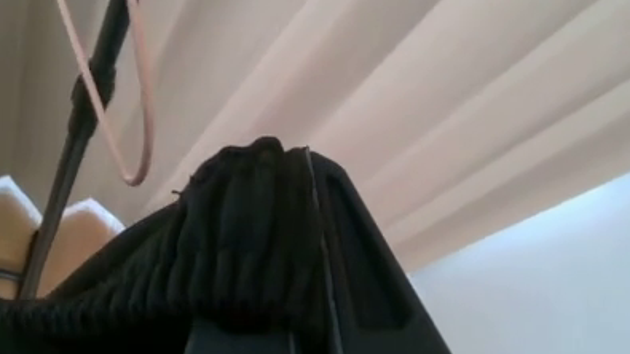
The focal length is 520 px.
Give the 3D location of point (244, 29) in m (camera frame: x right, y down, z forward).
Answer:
(-0.101, -0.210, 0.737)

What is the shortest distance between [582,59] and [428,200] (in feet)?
1.492

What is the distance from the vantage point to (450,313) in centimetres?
137.5

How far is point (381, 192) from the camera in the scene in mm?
1142

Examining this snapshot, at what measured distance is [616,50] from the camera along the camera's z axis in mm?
796

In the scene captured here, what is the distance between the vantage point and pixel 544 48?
78.2 centimetres

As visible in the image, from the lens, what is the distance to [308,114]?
2.935 feet

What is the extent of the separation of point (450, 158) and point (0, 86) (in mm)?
834

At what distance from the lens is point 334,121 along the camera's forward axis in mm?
883

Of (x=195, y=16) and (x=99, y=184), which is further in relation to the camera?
(x=99, y=184)

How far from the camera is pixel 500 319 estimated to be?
4.091 feet

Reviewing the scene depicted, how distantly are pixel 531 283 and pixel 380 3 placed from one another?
30.61 inches

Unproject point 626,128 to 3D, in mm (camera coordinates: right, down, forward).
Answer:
(537, -84, 971)

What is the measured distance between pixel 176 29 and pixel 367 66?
0.298 meters

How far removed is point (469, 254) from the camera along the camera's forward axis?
4.492 feet

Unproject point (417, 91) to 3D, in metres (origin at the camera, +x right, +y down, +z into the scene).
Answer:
(0.159, -0.134, 0.850)

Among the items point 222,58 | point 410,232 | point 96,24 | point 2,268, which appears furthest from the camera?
point 410,232

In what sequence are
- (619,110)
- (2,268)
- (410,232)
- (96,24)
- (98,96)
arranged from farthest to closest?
1. (410,232)
2. (2,268)
3. (619,110)
4. (96,24)
5. (98,96)

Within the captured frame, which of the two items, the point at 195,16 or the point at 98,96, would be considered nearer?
the point at 98,96

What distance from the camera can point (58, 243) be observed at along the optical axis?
1.156m

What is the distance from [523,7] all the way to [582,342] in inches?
27.80

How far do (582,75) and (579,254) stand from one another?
447 mm
